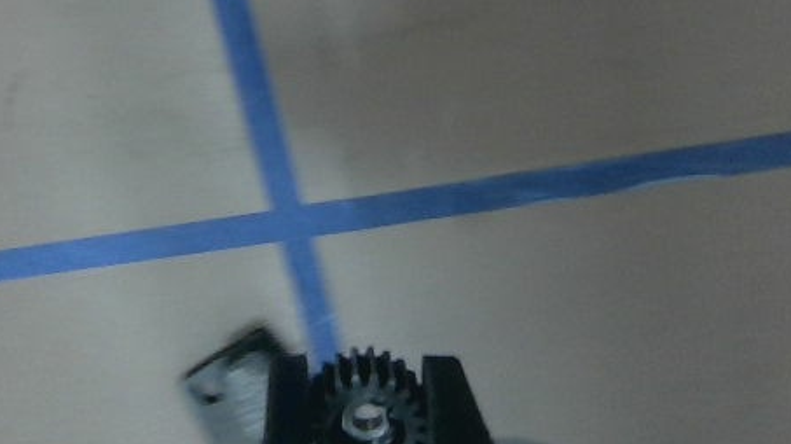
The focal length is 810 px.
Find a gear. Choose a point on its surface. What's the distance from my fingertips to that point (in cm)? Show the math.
Where the fingertips would meet: at (364, 405), depth ≈ 16.0 cm
Gear: at (369, 408), depth ≈ 14.3 cm
Ahead = object depth - fingertip depth = 14.3 - 16.0 = -1.7 cm
Right of the fingertips ≈ 0.0 cm
Down from the fingertips ≈ -0.6 cm
Straight-line distance = sqrt(ahead^2 + right^2 + down^2) = sqrt((-1.7)^2 + 0.0^2 + (-0.6)^2) = 1.8 cm
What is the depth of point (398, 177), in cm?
22.9
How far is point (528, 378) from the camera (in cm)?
24.2
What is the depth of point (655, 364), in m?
0.238
